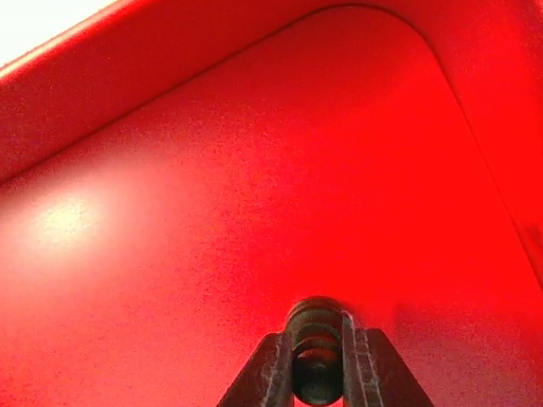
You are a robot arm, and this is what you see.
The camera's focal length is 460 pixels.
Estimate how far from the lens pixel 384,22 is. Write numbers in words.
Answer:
Ten centimetres.
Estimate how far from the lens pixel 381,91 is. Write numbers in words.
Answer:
Ten centimetres.
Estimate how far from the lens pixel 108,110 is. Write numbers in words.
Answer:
Nine centimetres.
